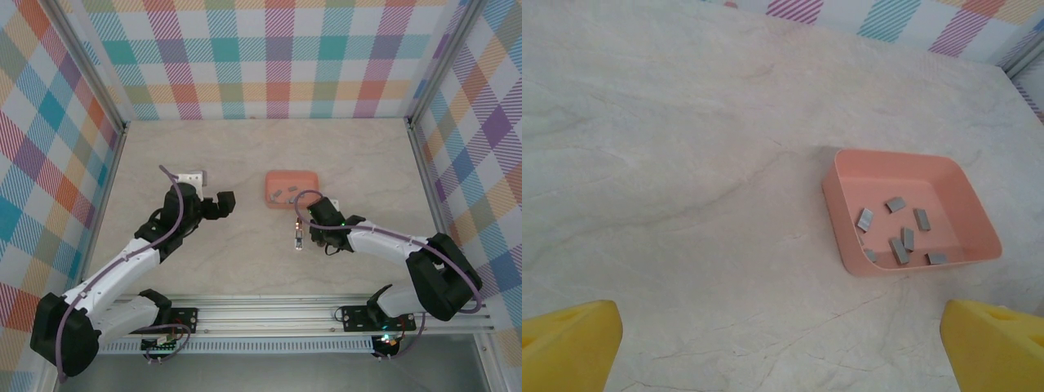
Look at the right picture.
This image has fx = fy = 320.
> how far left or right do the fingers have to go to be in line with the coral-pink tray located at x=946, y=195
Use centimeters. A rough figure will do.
21 cm to the right
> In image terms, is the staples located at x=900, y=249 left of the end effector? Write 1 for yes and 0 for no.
0
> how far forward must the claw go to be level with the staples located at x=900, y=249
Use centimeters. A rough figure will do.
21 cm
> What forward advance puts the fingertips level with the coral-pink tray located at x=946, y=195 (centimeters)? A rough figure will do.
29 cm
